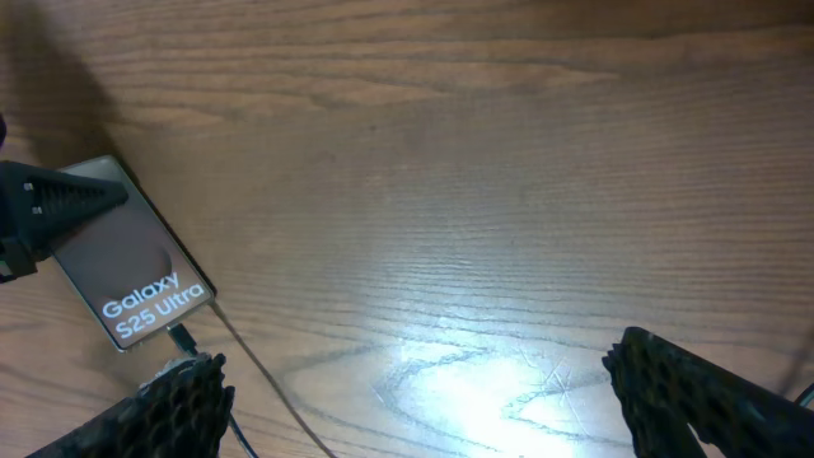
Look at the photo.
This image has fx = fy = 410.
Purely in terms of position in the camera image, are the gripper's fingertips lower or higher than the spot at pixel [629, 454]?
higher
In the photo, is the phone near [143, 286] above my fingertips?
yes
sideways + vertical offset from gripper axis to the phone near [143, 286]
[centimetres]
22.0 centimetres left, 11.8 centimetres down
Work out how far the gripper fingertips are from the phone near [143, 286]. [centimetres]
approx 33.2 centimetres
